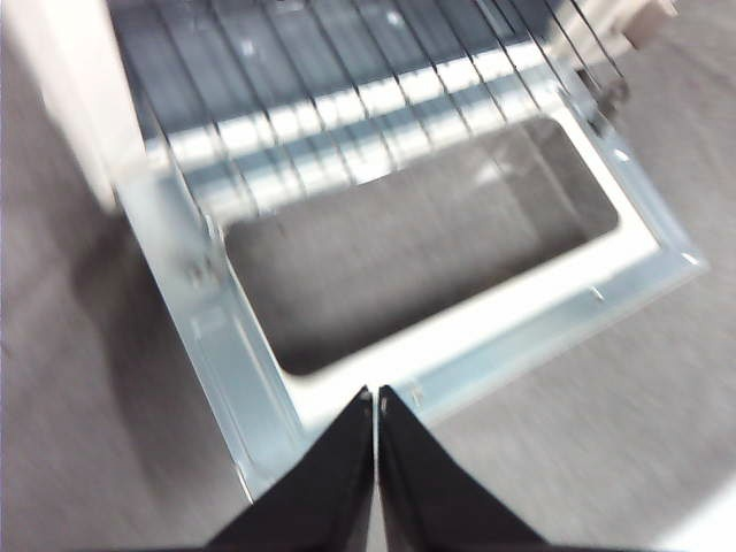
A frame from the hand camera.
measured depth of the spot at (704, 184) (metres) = 0.405
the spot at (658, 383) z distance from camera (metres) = 0.332
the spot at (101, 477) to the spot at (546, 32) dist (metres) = 0.345
